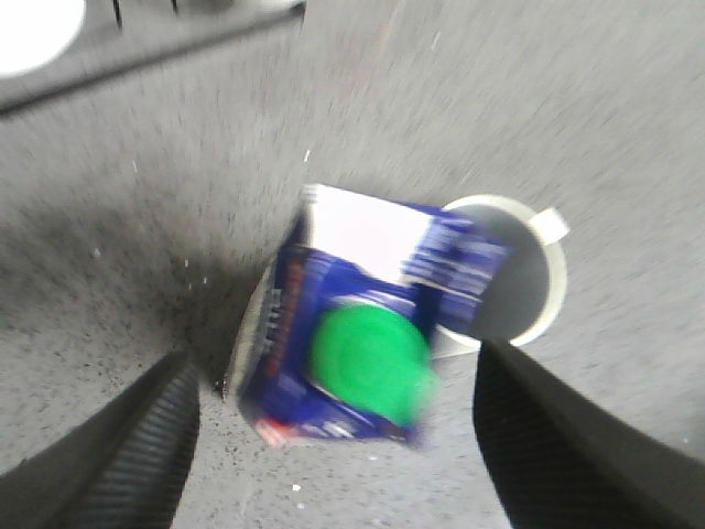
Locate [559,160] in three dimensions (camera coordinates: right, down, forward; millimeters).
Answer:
(166, -64, 437)

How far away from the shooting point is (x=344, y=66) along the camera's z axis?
0.436 metres

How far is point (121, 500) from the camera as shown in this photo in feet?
0.259

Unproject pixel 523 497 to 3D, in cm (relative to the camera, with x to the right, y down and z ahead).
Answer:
(2.9, 4.4, 9.2)

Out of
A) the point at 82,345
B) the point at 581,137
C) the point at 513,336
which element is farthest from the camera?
the point at 581,137

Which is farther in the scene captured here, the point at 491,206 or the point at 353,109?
the point at 353,109

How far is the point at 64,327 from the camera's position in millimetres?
342

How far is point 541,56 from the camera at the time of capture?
0.464 meters

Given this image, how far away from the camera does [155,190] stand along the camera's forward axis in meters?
0.379

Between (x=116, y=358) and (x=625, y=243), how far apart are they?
37.6 centimetres

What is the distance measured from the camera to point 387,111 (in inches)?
16.96

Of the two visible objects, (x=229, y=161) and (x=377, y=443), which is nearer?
(x=377, y=443)

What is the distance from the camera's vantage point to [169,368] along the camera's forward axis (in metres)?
0.105

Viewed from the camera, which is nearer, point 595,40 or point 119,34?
point 119,34

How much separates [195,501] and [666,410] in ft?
1.066

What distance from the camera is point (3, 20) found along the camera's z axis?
0.891 feet

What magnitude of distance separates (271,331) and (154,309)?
0.696 feet

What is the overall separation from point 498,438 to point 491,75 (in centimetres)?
40.0

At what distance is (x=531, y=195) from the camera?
42.5cm

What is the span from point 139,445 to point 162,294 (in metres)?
0.290

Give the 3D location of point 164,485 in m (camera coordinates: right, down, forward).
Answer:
(-0.033, 0.043, 0.096)

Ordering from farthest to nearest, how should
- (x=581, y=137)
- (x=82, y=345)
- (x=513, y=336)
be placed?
1. (x=581, y=137)
2. (x=82, y=345)
3. (x=513, y=336)

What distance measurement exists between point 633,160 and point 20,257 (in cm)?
45.9
